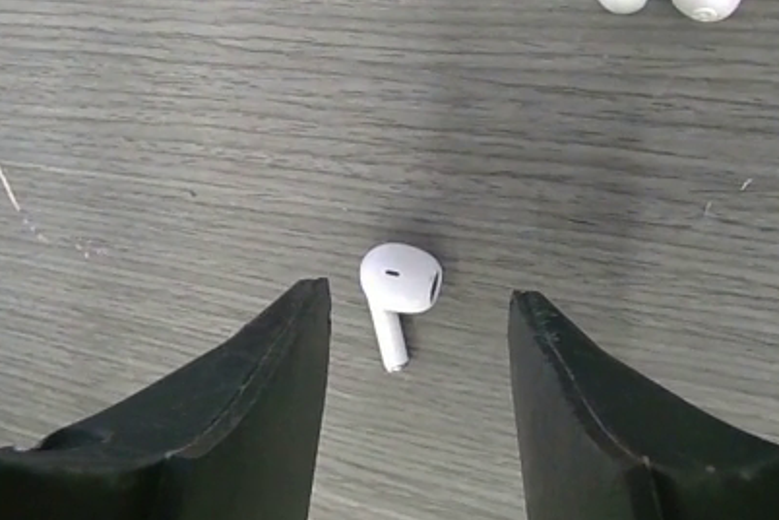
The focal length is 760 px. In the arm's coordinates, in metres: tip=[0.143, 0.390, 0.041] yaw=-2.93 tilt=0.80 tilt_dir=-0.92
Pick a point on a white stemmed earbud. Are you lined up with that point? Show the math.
White stemmed earbud: pixel (400, 274)
Spot straight below the gripper: (464, 287)
Gap right in the image ~ -0.010 m
Gap up in the image ~ 0.004 m
Image right, in the arm's axes = (cos(yaw), sin(yaw)) = (cos(-2.93), sin(-2.93)) = (-0.978, -0.210)
Image up, in the arm's axes = (-sin(yaw), cos(yaw)) = (0.210, -0.978)
Move = gap right * image right + gap up * image up = -0.010 * (-0.978, -0.210) + 0.004 * (0.210, -0.978) = (0.011, -0.002) m
New position = tip + move = (0.143, 0.390) + (0.011, -0.002) = (0.154, 0.388) m
Distance to move = sqrt(0.011**2 + (-0.002)**2) = 0.011 m
Lined up (within 0.02 m)? 0.011 < 0.02, so yes
